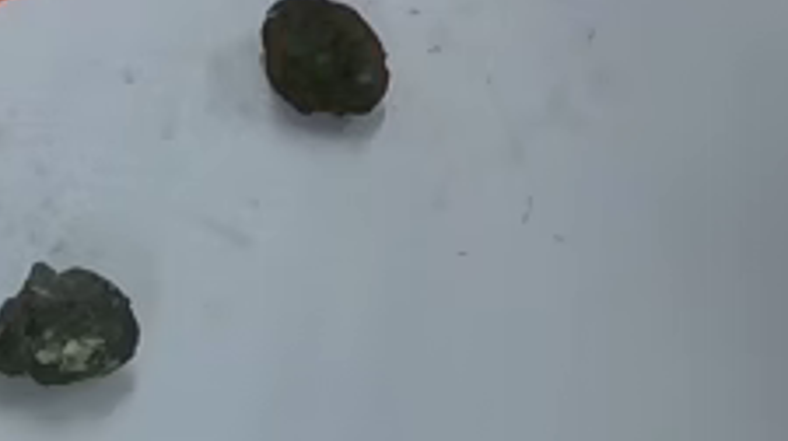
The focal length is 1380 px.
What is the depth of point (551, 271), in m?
0.283
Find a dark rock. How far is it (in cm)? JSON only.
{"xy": [68, 327], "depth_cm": 25.0}
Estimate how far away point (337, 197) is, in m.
0.287
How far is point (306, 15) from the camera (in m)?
0.289
